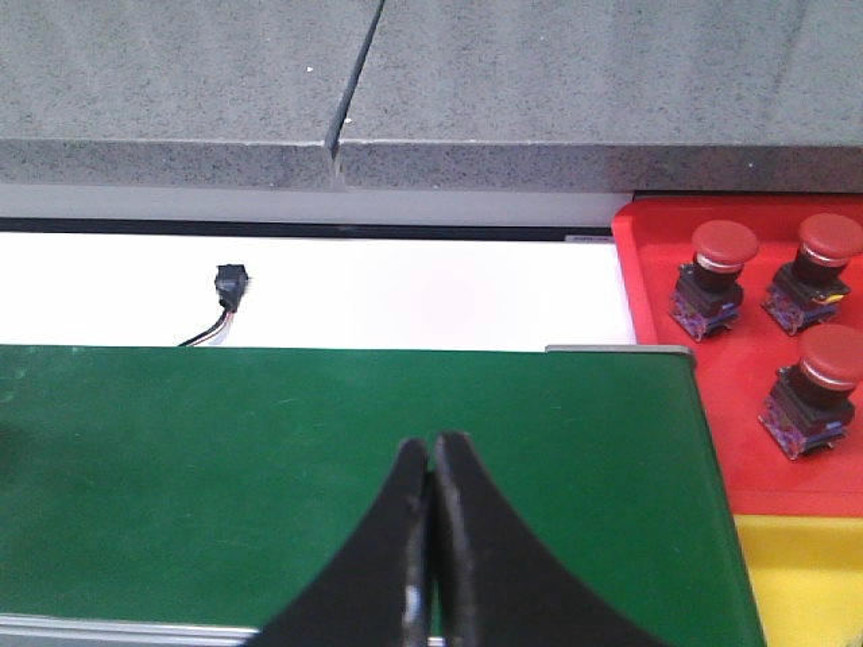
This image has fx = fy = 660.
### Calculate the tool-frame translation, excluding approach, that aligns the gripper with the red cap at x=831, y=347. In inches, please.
Right 7.9 in, down 2.7 in

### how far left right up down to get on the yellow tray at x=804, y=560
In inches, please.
Right 7.3 in, down 6.5 in

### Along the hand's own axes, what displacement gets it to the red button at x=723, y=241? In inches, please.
Right 6.8 in, down 1.3 in, forward 11.5 in

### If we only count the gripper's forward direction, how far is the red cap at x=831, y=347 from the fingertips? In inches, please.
About 8.6 in

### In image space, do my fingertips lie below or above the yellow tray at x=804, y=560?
Above

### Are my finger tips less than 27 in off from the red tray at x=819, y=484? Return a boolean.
True

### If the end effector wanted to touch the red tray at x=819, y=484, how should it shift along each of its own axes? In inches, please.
Right 8.4 in, down 5.9 in, forward 8.5 in

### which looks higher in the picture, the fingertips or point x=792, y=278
Point x=792, y=278

